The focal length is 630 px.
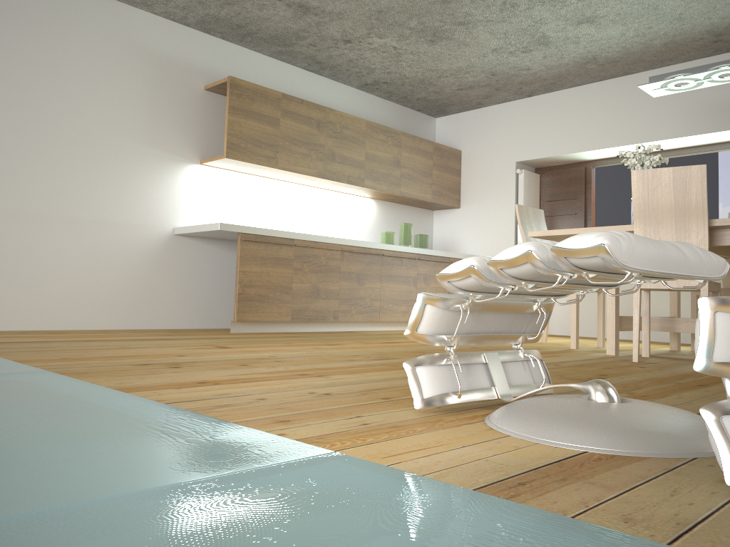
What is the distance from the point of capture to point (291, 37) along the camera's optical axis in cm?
528

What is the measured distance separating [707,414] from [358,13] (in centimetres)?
438

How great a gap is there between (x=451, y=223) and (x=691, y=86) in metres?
3.37

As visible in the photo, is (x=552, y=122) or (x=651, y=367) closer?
(x=651, y=367)

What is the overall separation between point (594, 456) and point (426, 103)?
20.0 feet

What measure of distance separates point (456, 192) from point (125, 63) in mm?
3734

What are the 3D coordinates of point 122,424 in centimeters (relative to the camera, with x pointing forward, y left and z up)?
(132, 51, -36)

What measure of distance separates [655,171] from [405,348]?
5.49 feet

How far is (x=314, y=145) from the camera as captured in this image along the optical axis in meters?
5.58

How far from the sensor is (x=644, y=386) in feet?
7.47

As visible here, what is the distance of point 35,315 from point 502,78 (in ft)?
14.8

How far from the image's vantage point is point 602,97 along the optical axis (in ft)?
19.8

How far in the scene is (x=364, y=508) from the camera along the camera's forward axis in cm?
84

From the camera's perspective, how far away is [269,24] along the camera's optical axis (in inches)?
199

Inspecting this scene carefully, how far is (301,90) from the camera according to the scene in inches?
236

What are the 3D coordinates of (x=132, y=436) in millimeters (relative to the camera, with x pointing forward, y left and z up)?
(1209, 445, -349)

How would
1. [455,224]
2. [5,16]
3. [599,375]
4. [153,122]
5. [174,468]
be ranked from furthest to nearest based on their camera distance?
[455,224] → [153,122] → [5,16] → [599,375] → [174,468]

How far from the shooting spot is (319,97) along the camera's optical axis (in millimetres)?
6146

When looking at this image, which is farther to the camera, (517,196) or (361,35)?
(517,196)

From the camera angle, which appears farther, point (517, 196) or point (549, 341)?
point (517, 196)

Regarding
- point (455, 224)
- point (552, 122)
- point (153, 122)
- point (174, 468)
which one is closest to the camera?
point (174, 468)

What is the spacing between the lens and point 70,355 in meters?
2.68

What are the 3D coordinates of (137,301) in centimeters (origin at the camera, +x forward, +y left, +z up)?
(478, 172, -36)
